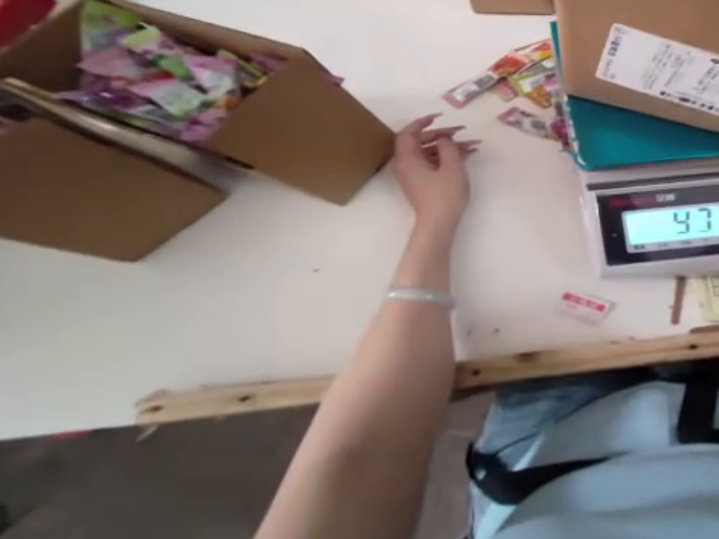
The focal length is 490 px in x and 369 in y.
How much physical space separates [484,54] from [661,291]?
0.447 meters

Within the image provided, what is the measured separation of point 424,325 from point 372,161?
0.211 m

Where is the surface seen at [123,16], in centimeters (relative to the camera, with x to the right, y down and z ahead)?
(-18.5, -26.5, 44.5)

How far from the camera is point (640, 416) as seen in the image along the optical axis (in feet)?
1.156

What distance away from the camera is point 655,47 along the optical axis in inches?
8.75

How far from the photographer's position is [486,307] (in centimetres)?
45.1

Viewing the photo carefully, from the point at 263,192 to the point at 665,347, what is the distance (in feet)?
1.399

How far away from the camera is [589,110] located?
13.94 inches

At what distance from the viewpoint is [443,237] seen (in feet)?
1.440

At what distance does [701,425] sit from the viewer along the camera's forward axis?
32.6 cm

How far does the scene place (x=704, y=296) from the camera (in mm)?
362

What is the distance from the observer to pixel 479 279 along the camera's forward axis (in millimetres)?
465

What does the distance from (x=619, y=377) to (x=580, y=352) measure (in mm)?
120

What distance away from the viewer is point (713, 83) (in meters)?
0.229

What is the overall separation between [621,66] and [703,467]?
1.100 feet

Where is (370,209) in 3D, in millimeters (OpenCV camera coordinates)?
(5, -76, 528)

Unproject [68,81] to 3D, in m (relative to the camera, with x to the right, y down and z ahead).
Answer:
(-0.221, -0.202, 0.480)
